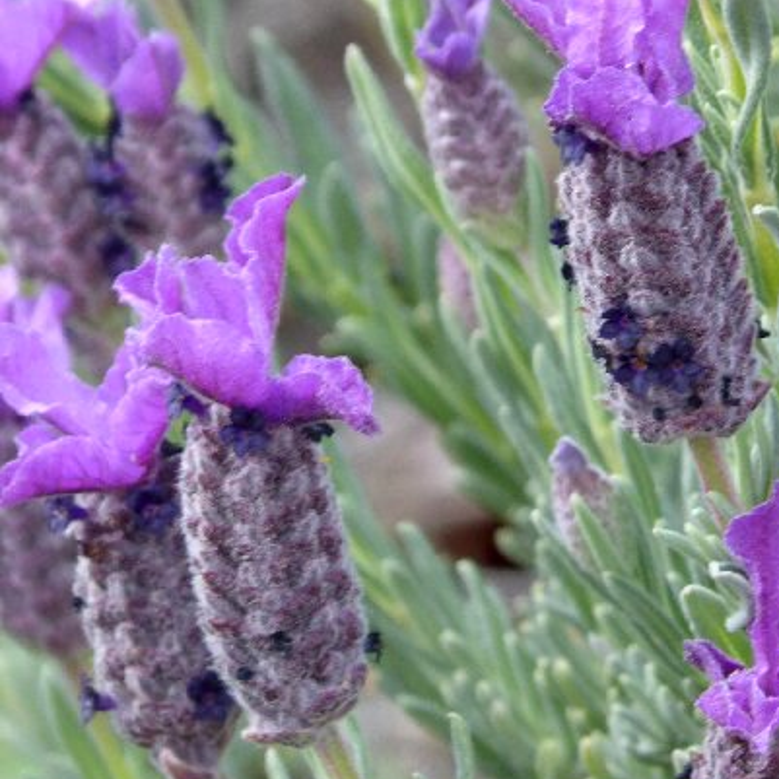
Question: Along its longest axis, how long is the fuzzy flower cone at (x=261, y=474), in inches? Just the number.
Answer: 2

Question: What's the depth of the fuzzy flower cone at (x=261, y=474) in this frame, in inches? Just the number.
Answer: 12

